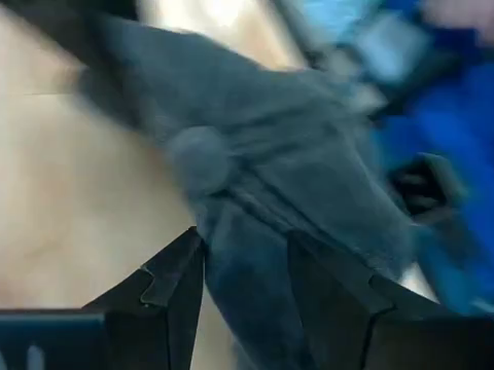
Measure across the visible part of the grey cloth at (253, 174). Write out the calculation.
Actual size ≈ 6.4 cm
Edges: (189, 202), (367, 126)
Size in pixels = √((367 − 189)² + (202 − 126)²) = 194 px
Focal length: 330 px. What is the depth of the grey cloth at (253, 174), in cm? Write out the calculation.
Depth = focal length × actual size ÷ size in pixels = 330 × 6.4 ÷ 194 = 10.9 cm
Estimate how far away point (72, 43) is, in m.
0.098
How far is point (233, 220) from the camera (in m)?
0.106
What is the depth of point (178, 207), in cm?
17.4
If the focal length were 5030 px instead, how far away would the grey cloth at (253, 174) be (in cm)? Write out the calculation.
Depth = focal length × actual size ÷ size in pixels = 5030 × 6.4 ÷ 194 = 165.9 cm
